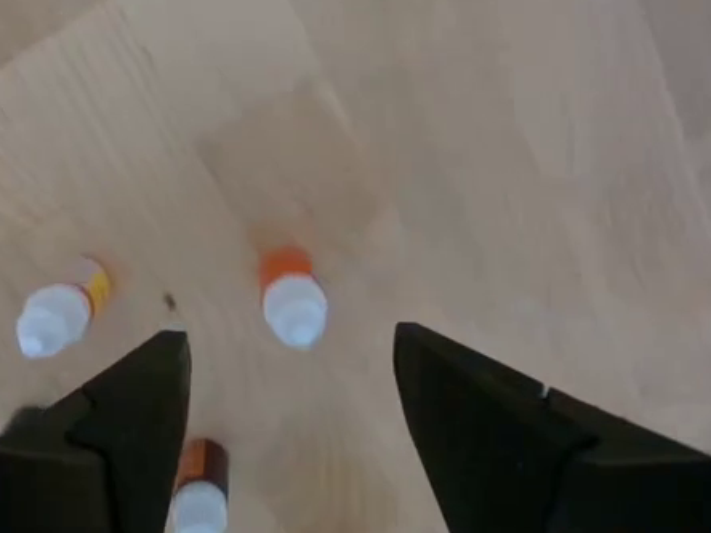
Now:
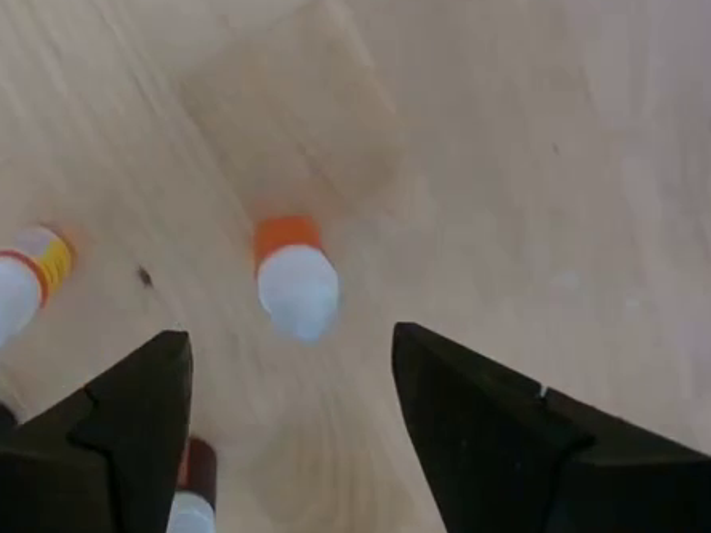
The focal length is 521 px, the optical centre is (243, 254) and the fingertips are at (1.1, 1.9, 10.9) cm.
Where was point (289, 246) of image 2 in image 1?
[288, 274]
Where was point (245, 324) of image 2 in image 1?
[253, 340]
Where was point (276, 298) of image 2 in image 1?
[278, 318]
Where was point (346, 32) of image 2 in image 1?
[332, 108]
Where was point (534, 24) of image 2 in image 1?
[484, 104]
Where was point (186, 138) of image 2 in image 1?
[205, 189]
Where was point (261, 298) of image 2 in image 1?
[267, 318]
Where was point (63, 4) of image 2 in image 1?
[112, 87]
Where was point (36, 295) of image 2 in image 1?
[86, 314]
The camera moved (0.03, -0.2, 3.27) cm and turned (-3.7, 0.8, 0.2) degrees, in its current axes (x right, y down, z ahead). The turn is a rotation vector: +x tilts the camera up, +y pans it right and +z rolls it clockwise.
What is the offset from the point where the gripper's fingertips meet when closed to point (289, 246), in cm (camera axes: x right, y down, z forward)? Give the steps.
In image 1: (288, 274)
Lens distortion: small
With the camera's turn undone = (288, 274) rotated by (3.7, -0.8, -0.2) degrees = (281, 240)
Parallax in x = 281 - 289 = -8 px, too small to triangulate
Estimated depth ≈ 12.3 cm
Right of the camera = (x - centre x) * depth / focal length = (289 - 243) * 12.3 / 521 = 1.1 cm
Down from the camera = (y - centre y) * depth / focal length = (246 - 254) * 12.3 / 521 = -0.2 cm
From the fingertips = (right, down, depth) - fingertips = (1.1, -0.2, 12.3) - (1.1, 1.9, 10.9) = (0.0, -2.1, 1.4) cm
Would closing now pinch that exact spot? no
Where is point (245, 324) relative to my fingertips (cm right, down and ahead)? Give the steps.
In image 1: (253, 340)
Lens distortion: small
With the camera's turn undone = (253, 340) rotated by (3.7, -0.8, -0.2) degrees = (246, 306)
Parallax in y = 306 - 324 = -18 px
Pixels from centre = 306 - 254 = 52 px
Depth = (focal length * move down - pixels from centre * move ahead) / parallax = (521 * (-0.2) - 52 * 3.27) / (-18) = (-104.2 - 170.04) / (-18) = -274.24 / (-18) = 15.2 cm
Right of the camera = (x - centre x) * depth / focal length = (245 - 243) * 15.2 / 521 = 0.1 cm
Down from the camera = (y - centre y) * depth / focal length = (324 - 254) * 15.2 / 521 = 2.0 cm
From the fingertips = (right, down, depth) - fingertips = (0.1, 2.0, 15.2) - (1.1, 1.9, 10.9) = (-1.0, 0.1, 4.3) cm
Would closing now pinch that exact spot? no
